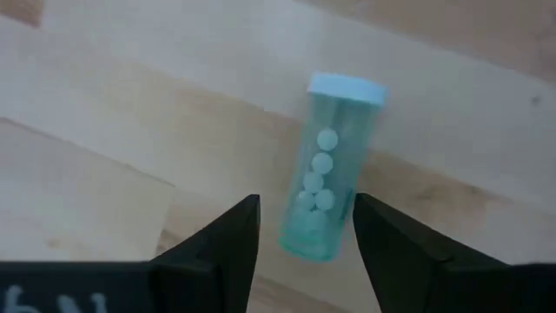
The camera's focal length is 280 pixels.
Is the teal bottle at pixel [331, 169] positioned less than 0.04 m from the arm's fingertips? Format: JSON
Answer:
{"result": true}
